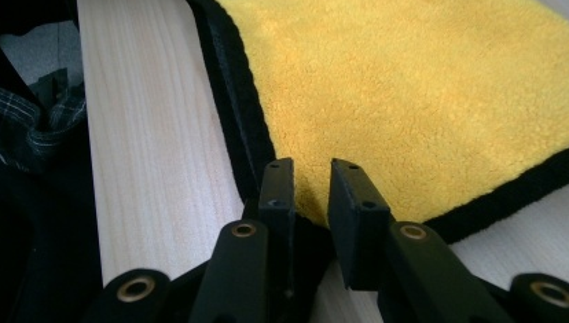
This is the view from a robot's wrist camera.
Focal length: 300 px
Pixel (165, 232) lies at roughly 13.2 centimeters from the camera.
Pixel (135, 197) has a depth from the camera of 14.2 centimeters.
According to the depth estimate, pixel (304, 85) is 13.5 centimeters from the camera.
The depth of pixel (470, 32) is 13.8 centimeters.
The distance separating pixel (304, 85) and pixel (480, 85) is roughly 7.0 centimeters.
